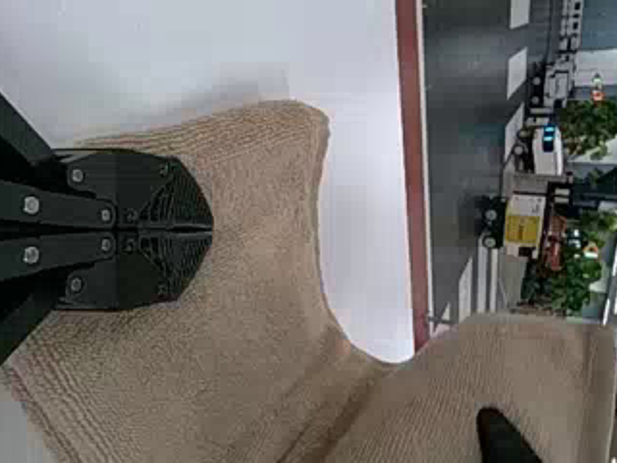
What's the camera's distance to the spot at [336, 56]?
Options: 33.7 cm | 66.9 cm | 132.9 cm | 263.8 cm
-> 33.7 cm
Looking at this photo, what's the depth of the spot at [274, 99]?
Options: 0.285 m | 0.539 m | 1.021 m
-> 0.285 m
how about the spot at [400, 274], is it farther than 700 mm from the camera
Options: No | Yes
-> No
